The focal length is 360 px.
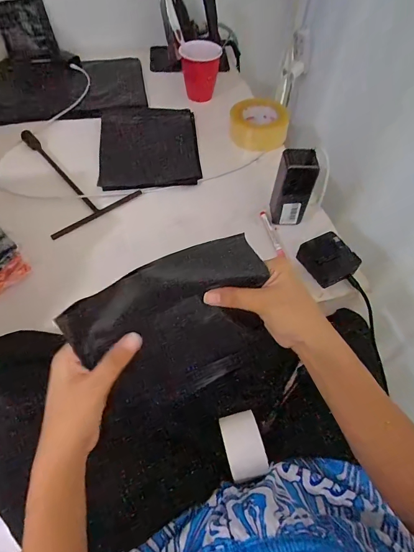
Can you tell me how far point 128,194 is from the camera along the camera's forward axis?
0.670 metres

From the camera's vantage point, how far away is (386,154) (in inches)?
32.74

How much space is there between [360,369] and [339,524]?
0.585 ft

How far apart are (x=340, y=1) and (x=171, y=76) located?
0.420 metres

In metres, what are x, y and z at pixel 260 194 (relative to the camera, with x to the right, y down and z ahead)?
(0.103, -0.157, 0.685)

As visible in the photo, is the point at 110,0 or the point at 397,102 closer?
the point at 397,102

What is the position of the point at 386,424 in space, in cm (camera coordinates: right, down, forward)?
(16.3, 13.4, 32.3)

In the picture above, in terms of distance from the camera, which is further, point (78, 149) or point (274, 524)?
point (78, 149)

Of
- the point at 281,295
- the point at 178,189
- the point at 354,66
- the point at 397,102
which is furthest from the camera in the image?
the point at 354,66

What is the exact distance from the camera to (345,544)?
359 millimetres

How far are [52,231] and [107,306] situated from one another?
39.1cm

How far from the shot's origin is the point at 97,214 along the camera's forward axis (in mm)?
645

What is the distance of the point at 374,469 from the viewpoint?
13.39 inches

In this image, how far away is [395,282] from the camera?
713 millimetres

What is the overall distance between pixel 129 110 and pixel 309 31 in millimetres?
511

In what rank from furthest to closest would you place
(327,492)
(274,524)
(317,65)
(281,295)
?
1. (317,65)
2. (327,492)
3. (274,524)
4. (281,295)

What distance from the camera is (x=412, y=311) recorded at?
27.04 inches

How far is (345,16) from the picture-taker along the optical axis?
816 millimetres

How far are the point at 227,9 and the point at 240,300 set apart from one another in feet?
4.172

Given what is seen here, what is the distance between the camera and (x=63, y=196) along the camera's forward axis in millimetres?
662

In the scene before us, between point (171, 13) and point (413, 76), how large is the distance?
0.589 metres

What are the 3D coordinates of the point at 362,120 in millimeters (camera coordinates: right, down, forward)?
(383, -381, 875)

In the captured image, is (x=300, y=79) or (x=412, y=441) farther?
(x=300, y=79)
